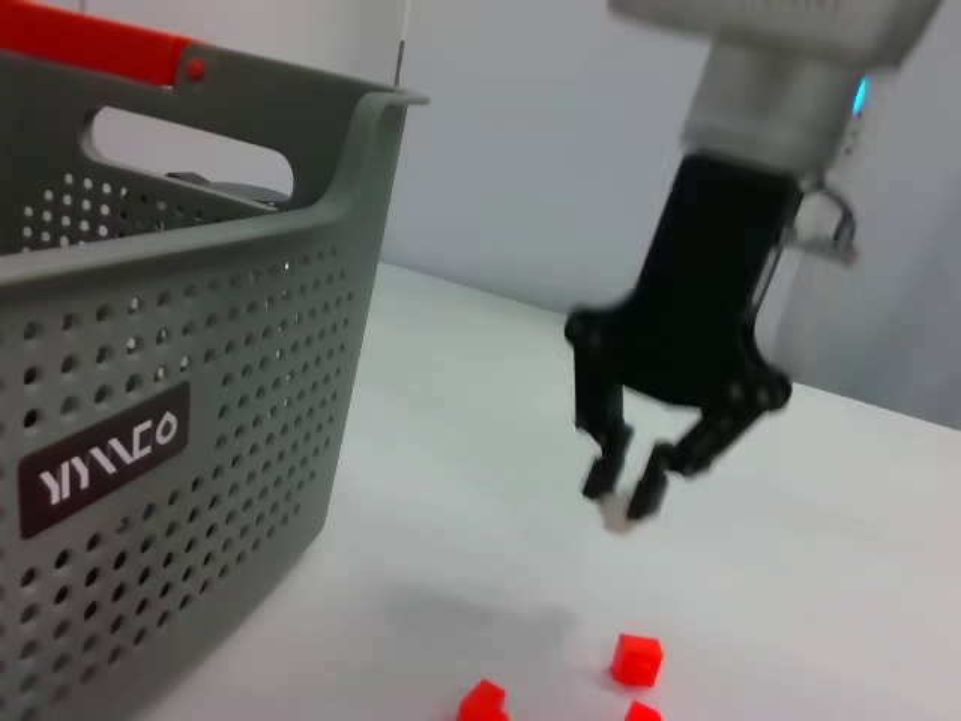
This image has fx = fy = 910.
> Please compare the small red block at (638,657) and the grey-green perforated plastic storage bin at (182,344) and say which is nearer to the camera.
The grey-green perforated plastic storage bin.
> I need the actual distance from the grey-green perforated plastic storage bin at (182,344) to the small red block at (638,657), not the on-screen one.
21.1 centimetres.
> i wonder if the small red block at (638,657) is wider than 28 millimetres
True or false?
False.
